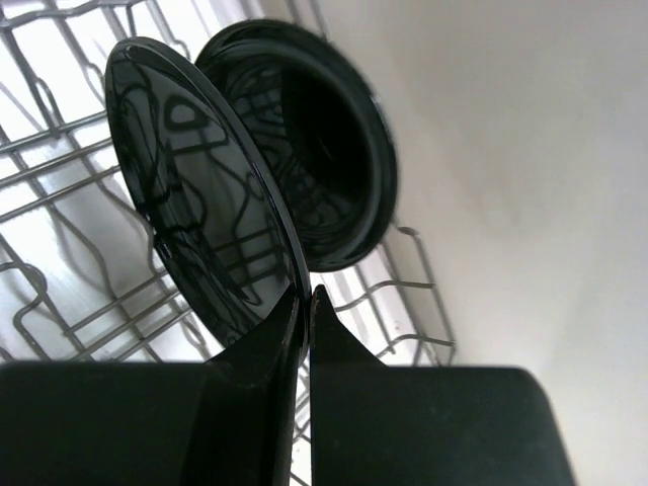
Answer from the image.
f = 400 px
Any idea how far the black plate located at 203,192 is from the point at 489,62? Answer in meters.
About 0.188 meters, straight-line.

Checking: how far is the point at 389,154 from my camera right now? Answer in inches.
It's 7.6 inches away.

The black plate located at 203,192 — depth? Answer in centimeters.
16.7 centimeters.

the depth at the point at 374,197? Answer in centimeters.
It's roughly 20.6 centimeters from the lens.

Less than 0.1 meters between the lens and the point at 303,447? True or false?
True

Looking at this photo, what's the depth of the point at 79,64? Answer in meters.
It's 0.229 meters away.

